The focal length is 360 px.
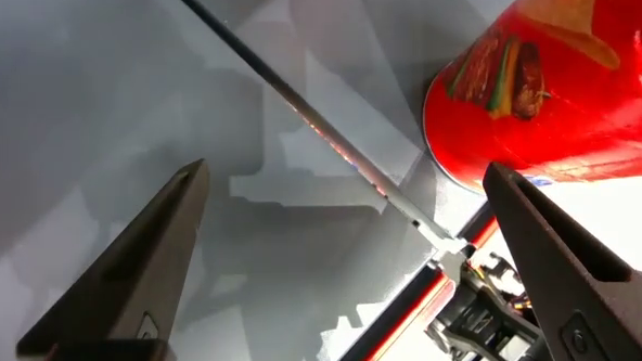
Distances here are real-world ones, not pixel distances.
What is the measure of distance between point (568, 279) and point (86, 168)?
17.3 cm

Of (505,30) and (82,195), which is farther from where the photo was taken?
(82,195)

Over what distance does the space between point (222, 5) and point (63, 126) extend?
0.283 feet

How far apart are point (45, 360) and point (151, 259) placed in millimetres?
27

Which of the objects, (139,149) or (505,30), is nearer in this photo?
(505,30)

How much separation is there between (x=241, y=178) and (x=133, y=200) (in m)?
0.046

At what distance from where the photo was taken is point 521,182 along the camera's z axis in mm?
113

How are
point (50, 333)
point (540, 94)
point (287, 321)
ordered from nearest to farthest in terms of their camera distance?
point (50, 333), point (540, 94), point (287, 321)

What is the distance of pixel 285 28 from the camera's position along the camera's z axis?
0.533ft

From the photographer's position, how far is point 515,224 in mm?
106

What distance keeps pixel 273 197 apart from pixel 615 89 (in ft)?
0.384

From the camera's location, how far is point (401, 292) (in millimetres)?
153

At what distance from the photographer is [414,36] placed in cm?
16.6

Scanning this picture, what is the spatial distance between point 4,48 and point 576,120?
0.697 feet

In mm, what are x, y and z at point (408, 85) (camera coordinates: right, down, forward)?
(40, -43, 163)

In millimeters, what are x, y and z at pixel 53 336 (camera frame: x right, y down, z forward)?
(-49, 29, 65)

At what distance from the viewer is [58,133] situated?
0.151 meters

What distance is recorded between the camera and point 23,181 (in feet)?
0.486

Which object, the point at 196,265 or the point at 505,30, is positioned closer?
the point at 505,30

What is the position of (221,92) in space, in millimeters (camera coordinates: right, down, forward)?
(-44, -38, 158)

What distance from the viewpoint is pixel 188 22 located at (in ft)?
0.525

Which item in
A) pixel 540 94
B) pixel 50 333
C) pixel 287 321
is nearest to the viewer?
pixel 50 333

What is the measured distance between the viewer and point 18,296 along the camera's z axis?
0.143m
